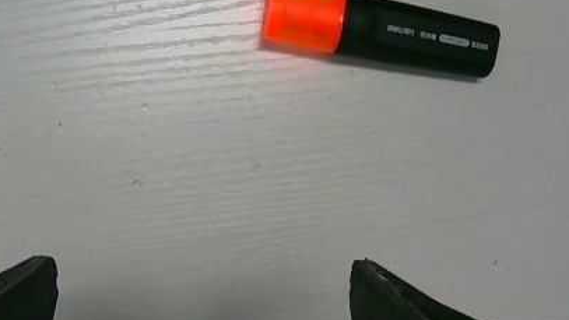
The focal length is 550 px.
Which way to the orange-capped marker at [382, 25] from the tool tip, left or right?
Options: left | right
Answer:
right
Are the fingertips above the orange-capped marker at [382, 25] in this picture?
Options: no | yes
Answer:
no
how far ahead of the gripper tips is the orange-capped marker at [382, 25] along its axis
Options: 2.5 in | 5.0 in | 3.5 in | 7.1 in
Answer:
5.0 in
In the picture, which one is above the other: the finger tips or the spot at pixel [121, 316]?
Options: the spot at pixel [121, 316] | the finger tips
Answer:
the finger tips
